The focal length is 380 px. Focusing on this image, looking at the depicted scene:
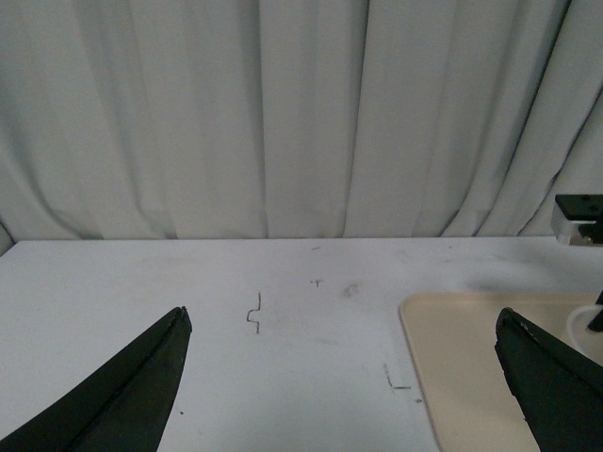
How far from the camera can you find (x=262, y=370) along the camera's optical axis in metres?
0.386

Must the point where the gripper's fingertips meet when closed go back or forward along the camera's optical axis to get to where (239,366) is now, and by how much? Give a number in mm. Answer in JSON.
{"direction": "forward", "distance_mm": 289}

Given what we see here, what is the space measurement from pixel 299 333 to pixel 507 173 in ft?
1.194

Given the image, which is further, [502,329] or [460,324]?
[460,324]

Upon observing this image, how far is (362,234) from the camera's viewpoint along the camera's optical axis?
59.3 cm

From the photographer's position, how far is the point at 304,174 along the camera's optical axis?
515 millimetres

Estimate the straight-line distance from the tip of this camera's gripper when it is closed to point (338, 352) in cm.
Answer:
32.5

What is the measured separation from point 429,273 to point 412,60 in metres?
0.279

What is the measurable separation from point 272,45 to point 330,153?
0.150 m

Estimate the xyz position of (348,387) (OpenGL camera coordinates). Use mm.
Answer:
(46, -153, -367)

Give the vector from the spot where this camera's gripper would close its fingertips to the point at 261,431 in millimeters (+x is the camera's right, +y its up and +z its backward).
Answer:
(-44, -155, -227)

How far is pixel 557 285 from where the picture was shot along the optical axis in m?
0.503

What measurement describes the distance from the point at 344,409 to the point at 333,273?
209 mm

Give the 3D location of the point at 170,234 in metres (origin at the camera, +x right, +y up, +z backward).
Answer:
(-0.208, -0.006, -0.597)

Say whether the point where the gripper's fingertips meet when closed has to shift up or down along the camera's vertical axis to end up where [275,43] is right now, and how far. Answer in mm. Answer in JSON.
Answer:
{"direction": "up", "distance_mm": 229}

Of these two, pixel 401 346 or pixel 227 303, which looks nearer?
pixel 401 346

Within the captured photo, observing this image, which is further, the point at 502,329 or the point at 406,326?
the point at 406,326

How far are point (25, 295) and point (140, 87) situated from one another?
31.1 cm

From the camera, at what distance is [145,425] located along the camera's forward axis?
0.079 m

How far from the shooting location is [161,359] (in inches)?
3.26

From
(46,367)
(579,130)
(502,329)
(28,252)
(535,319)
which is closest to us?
(502,329)

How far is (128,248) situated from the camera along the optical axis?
585mm

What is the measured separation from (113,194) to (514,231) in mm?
614

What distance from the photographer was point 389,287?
0.501 meters

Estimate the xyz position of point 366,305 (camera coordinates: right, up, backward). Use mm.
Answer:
(81, -93, -470)

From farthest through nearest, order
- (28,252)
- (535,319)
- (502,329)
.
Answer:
(28,252) > (535,319) > (502,329)

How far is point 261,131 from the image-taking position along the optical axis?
482 millimetres
